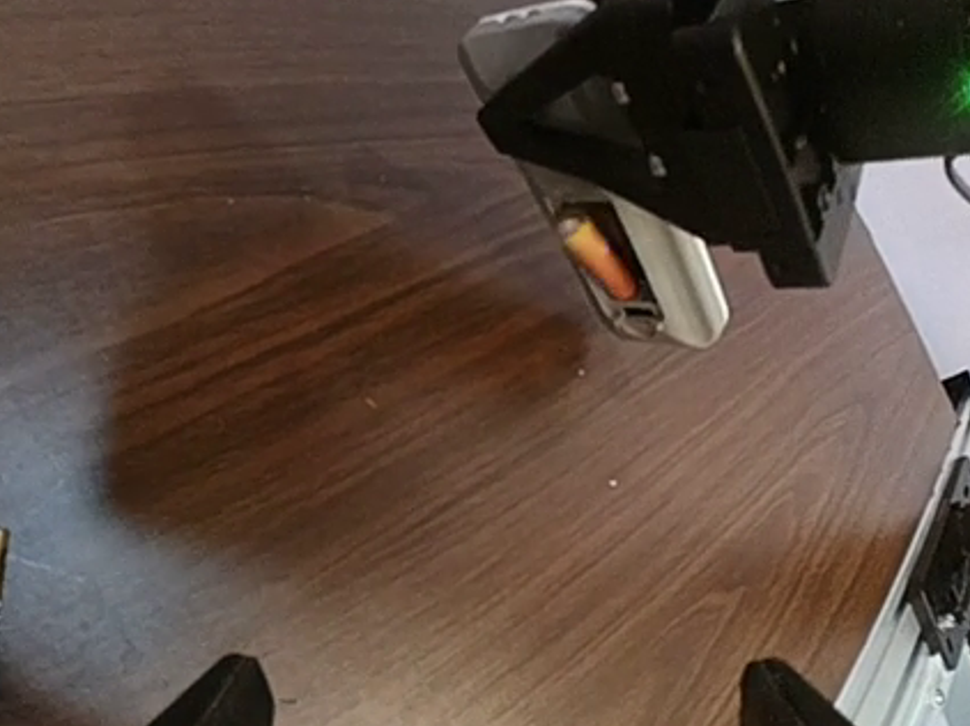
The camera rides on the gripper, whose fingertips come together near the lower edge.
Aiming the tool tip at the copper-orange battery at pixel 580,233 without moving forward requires 2.4 centimetres to the right and 0.6 centimetres up.
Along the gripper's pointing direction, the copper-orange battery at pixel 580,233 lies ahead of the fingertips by 16.9 centimetres.
